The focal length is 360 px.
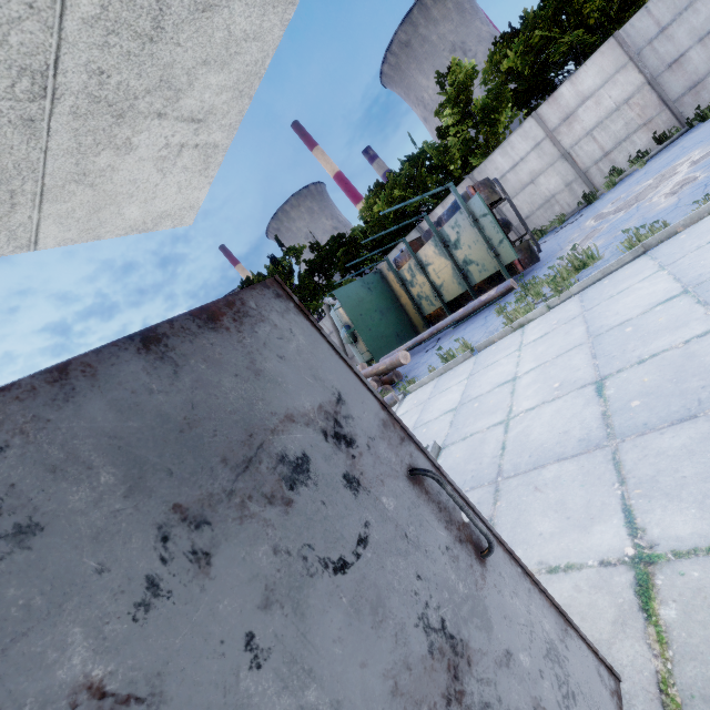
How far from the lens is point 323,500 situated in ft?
3.32

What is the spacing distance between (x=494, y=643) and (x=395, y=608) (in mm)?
437

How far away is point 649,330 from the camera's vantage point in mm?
3580

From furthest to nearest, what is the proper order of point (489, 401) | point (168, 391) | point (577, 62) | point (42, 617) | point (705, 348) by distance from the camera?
1. point (577, 62)
2. point (489, 401)
3. point (705, 348)
4. point (168, 391)
5. point (42, 617)

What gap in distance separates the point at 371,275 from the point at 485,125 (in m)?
8.78

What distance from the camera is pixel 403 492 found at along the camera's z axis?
1.23 m

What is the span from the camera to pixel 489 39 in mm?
72000

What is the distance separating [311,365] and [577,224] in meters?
12.6

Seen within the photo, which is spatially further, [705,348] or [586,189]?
[586,189]

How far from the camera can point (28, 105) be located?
3.03ft

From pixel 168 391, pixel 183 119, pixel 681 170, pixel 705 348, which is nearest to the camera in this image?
pixel 168 391

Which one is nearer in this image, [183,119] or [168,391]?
[168,391]

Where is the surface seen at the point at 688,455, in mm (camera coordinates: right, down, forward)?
(2052, 618, 2186)

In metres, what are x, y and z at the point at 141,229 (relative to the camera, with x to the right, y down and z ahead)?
(-0.98, -0.58, 1.63)

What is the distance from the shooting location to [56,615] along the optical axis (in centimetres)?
59

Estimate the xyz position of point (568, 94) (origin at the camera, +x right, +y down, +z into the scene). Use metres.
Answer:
(7.29, -8.89, 12.12)

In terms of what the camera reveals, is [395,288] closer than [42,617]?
No

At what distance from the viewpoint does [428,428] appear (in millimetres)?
5602

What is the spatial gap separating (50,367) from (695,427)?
329 cm

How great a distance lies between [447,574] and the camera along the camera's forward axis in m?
1.17

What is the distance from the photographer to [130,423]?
2.62ft

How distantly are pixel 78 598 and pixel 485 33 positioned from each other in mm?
100678

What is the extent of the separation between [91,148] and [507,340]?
647cm
